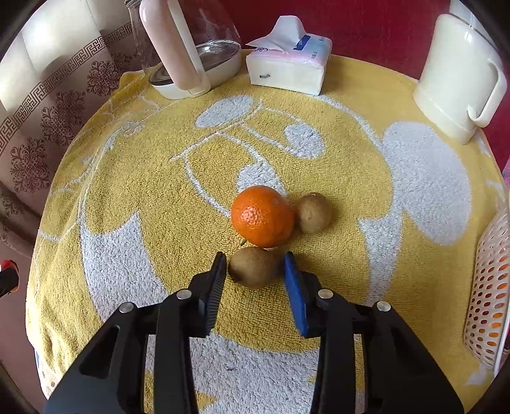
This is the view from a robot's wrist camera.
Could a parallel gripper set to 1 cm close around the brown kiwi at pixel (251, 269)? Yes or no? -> No
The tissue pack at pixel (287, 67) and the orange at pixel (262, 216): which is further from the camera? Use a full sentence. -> Of the pair the tissue pack at pixel (287, 67) and the orange at pixel (262, 216), the one farther out is the tissue pack.
